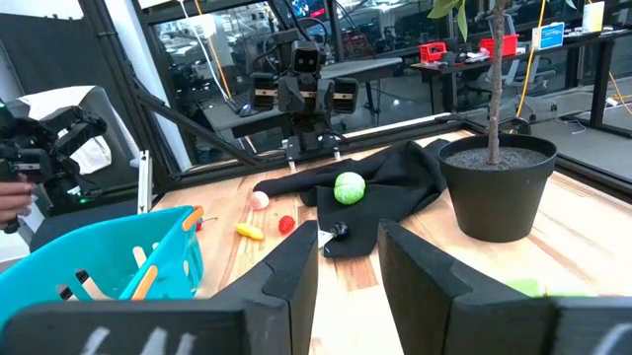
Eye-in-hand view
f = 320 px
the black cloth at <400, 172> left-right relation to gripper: Right
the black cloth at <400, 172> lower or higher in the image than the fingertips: Higher
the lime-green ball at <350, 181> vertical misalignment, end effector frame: Down 12.8 centimetres
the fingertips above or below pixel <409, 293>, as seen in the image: Above
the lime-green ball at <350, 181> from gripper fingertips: 39.9 centimetres
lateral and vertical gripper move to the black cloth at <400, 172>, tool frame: Right 12.0 centimetres; down 12.4 centimetres
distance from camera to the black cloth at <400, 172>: 53.8 centimetres
